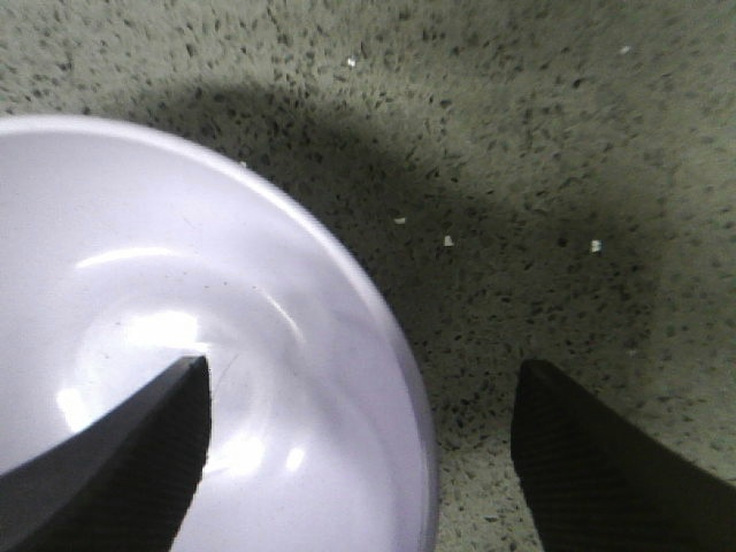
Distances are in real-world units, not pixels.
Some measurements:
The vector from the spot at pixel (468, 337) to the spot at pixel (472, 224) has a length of 1.2 inches.
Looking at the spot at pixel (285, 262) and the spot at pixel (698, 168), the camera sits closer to the spot at pixel (285, 262).
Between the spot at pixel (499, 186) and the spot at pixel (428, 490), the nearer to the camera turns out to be the spot at pixel (428, 490).
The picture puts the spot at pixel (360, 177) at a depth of 6.1 inches.
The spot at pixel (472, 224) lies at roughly 6.1 inches from the camera.
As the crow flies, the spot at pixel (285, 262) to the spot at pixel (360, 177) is 1.6 inches.
